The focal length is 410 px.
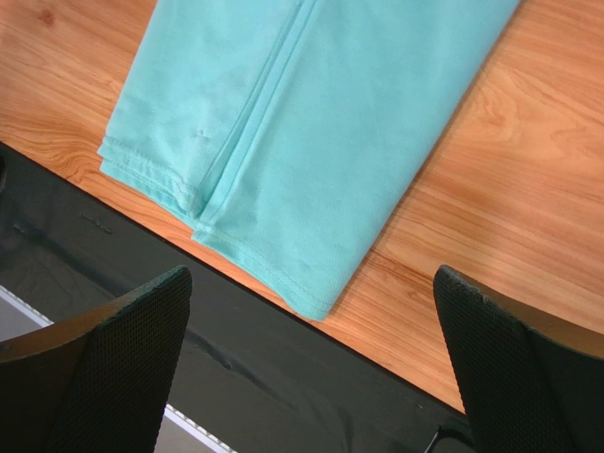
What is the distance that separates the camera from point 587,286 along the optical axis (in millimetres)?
223

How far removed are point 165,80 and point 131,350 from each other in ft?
0.797

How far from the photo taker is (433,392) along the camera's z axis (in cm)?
25.8

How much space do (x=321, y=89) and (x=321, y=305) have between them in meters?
0.139

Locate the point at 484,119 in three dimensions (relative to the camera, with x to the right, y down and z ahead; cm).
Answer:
(10.8, -6.3, 23.5)

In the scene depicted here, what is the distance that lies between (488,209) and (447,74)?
0.276 feet

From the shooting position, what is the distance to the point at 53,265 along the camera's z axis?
0.354 metres

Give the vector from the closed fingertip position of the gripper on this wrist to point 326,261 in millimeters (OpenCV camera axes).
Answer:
(11, 6, 110)

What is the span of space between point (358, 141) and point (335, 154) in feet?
0.056

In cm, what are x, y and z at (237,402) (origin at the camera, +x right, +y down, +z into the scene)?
(-4.7, 13.0, 30.2)

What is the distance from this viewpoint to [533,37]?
222 millimetres

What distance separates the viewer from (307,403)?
28.4 centimetres

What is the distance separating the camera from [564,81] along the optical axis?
0.718ft

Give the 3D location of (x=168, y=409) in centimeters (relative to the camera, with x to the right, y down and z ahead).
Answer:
(-10.6, 14.5, 32.4)

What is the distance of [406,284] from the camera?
0.258 metres

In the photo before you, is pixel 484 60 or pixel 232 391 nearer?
pixel 484 60

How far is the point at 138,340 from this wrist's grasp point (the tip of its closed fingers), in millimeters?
65

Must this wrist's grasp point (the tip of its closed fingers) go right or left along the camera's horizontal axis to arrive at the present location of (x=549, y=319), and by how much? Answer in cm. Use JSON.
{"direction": "right", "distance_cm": 5.4}

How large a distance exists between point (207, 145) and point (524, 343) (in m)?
0.241

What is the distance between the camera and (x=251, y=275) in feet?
0.968

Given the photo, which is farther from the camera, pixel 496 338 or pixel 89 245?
pixel 89 245

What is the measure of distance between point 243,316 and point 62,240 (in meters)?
0.178

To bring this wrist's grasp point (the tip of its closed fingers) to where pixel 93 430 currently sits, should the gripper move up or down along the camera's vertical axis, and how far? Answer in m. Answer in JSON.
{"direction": "down", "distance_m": 0.027}

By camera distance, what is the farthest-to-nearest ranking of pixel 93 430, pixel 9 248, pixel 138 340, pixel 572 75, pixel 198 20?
pixel 9 248, pixel 198 20, pixel 572 75, pixel 138 340, pixel 93 430

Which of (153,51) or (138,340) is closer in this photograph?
(138,340)

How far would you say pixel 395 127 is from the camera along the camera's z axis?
24.4 centimetres

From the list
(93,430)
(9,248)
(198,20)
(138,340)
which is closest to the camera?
(93,430)
